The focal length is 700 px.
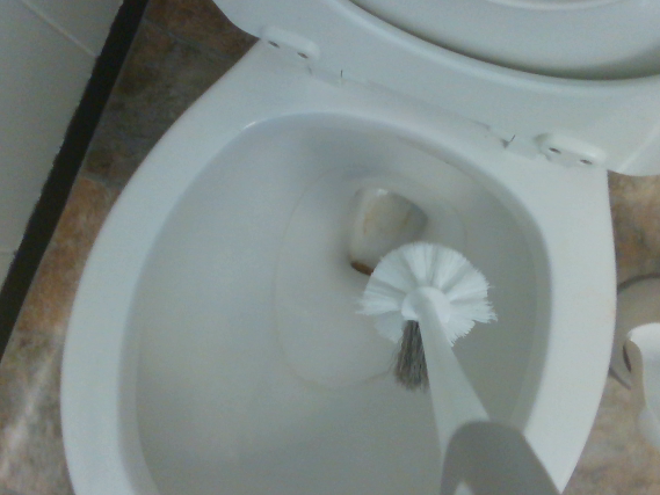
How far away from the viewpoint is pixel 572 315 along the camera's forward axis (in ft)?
1.532

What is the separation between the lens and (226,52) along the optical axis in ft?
2.806

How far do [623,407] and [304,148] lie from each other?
50.8 centimetres

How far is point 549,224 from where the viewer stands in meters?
0.474

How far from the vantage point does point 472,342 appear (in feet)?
1.887

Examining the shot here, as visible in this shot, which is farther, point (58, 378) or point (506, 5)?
point (58, 378)

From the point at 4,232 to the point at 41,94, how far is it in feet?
0.485

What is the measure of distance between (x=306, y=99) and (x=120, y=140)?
422 millimetres

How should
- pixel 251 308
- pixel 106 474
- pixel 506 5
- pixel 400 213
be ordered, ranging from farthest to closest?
pixel 400 213 > pixel 251 308 > pixel 106 474 > pixel 506 5

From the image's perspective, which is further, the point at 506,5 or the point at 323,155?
the point at 323,155

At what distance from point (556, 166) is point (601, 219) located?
4.6cm

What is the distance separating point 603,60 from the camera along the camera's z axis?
1.180ft

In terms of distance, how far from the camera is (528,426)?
1.519 feet

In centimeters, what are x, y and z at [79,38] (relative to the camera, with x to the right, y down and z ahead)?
(-27.0, -22.5, 76.3)

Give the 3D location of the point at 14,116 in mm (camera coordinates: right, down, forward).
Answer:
(-310, -129, 698)

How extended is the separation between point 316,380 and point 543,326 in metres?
0.240

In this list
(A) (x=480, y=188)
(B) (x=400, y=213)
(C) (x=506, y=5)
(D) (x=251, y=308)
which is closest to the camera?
(C) (x=506, y=5)

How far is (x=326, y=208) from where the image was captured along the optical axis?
0.687 metres

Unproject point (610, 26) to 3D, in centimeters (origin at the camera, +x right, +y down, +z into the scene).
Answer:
(13.6, -10.8, 34.3)

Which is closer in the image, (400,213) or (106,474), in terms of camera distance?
(106,474)

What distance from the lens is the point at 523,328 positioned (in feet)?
1.650

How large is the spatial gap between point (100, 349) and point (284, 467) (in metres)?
0.193

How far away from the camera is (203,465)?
56.1 centimetres
